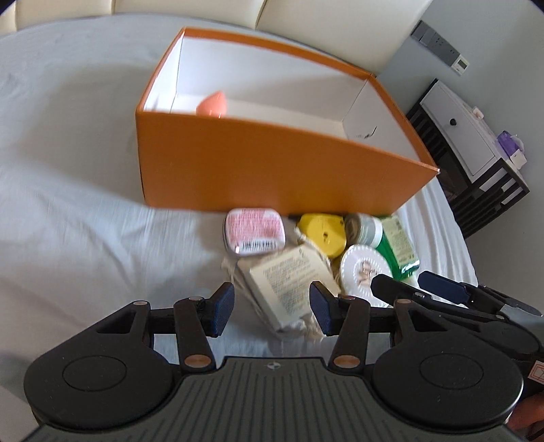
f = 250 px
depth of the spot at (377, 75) 68.6 centimeters
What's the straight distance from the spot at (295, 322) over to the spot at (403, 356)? 14.4 centimeters
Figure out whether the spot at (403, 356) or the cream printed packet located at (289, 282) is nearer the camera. the spot at (403, 356)
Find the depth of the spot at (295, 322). 19.5 centimeters
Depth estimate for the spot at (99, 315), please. 15.7 centimeters
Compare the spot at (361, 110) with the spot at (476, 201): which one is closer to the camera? the spot at (361, 110)
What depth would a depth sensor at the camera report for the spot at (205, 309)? 10.1 centimeters
